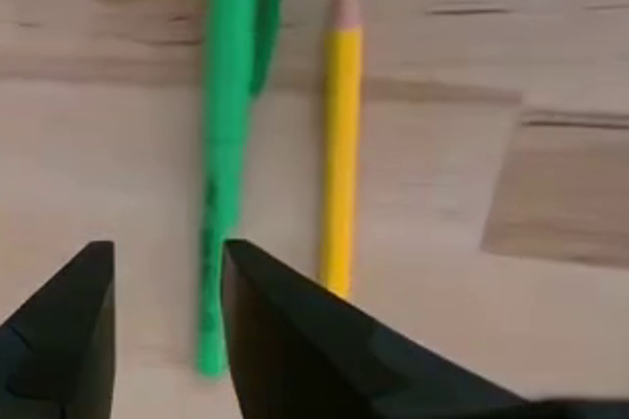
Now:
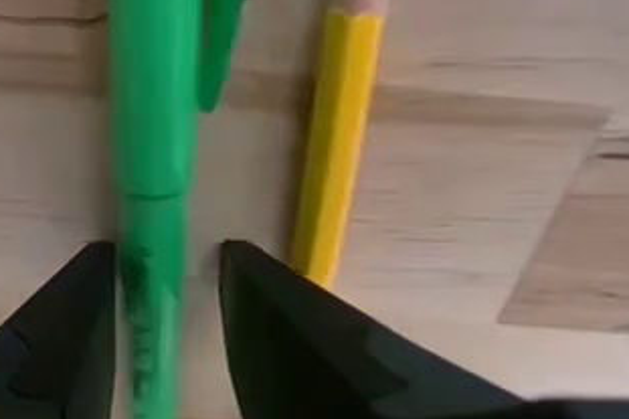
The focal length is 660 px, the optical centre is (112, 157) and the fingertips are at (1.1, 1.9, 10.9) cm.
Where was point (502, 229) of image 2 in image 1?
[467, 176]
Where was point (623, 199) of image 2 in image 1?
[550, 155]
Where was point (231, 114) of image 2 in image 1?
[277, 95]
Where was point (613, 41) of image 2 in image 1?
[514, 47]
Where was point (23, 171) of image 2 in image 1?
[156, 131]
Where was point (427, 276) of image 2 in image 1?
[421, 212]
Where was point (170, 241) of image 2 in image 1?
[235, 175]
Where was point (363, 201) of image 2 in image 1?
[367, 155]
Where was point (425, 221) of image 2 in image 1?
[412, 170]
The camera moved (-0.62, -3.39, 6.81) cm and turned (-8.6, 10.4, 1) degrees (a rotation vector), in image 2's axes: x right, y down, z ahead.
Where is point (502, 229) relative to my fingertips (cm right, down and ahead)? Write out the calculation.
Match in image 1: (467, 176)
Lens distortion: small
Corrected for the turn = (467, 176) rotated by (8.6, -10.4, -1) degrees = (326, 74)
Disparity in x = 326 - 502 = -176 px
Pixels from centre = 326 - 112 = 214 px
Depth = (focal length × move right - pixels from centre × move ahead) / disparity = (660 × (-0.62) - 214 × 6.81) / (-176) = (-409.2 - 1457.34) / (-176) = -1866.54 / (-176) = 10.6 cm
Right of the camera = (x - centre x) × depth / focal length = (502 - 112) × 10.6 / 660 = 6.3 cm
Down from the camera = (y - centre y) × depth / focal length = (229 - 157) × 10.6 / 660 = 1.2 cm
Offset = (right, down, depth) - fingertips = (6.3, 1.2, 10.6) - (1.1, 1.9, 10.9) = (5.2, -0.7, -0.3) cm
Would closing now pinch that exact spot? no
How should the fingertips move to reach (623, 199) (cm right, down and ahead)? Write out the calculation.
Match in image 1: (550, 155)
Lens distortion: small
Corrected for the turn = (550, 155) rotated by (8.6, -10.4, -1) degrees = (397, 54)
Disparity in x = 397 - 623 = -226 px
Pixels from centre = 397 - 112 = 285 px
Depth = (focal length × move right - pixels from centre × move ahead) / disparity = (660 × (-0.62) - 285 × 6.81) / (-226) = (-409.2 - 1940.85) / (-226) = -2350.05 / (-226) = 10.4 cm
Right of the camera ≈ 8.2 cm
Down from the camera ≈ 0.7 cm
Offset = (right, down, depth) - fingertips = (8.2, 0.7, 10.4) - (1.1, 1.9, 10.9) = (7.1, -1.2, -0.5) cm
Would closing now pinch that exact spot? no
